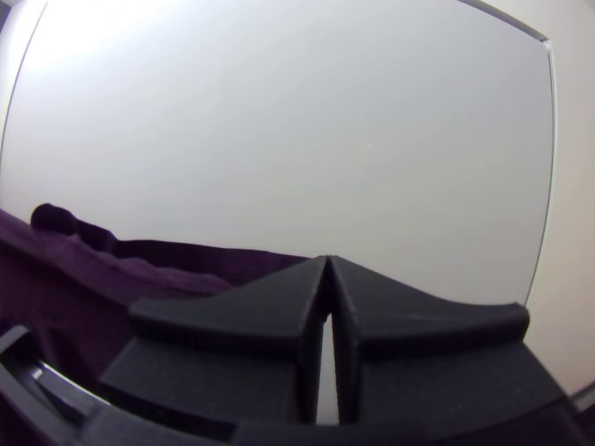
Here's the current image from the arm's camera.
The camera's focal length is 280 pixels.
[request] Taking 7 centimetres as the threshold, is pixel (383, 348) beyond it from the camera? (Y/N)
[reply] N
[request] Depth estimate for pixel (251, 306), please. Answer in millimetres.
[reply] Around 53 millimetres.
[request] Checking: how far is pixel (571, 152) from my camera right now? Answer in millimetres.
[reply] It's 273 millimetres away.
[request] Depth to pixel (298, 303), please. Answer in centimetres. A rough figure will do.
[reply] About 6 centimetres.
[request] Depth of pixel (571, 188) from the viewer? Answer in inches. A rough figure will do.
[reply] It's roughly 11 inches from the lens.
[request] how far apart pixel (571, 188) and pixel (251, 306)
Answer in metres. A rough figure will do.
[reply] Around 0.49 metres, point to point.
